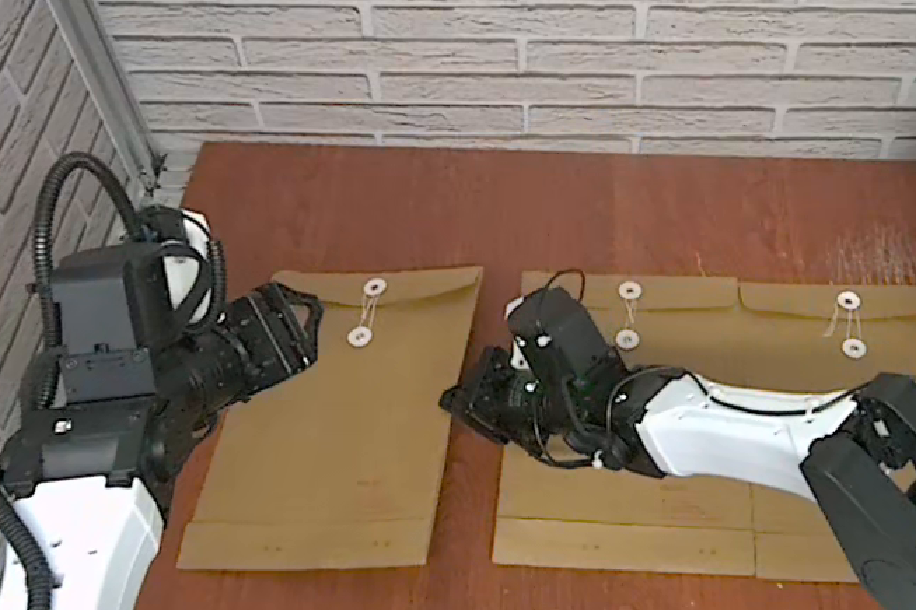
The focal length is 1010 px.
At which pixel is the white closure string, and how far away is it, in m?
(846, 302), 1.096 m
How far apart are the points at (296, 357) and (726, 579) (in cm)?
44.1
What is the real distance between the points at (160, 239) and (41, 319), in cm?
46.4
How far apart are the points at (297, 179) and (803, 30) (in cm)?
61.5
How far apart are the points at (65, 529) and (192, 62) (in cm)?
78.3
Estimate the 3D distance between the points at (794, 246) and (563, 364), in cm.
45.4
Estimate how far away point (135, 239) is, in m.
0.668
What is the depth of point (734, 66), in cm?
117.2
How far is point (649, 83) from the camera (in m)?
1.188
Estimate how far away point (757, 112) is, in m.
1.212
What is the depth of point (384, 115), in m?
1.220
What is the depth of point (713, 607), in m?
0.898
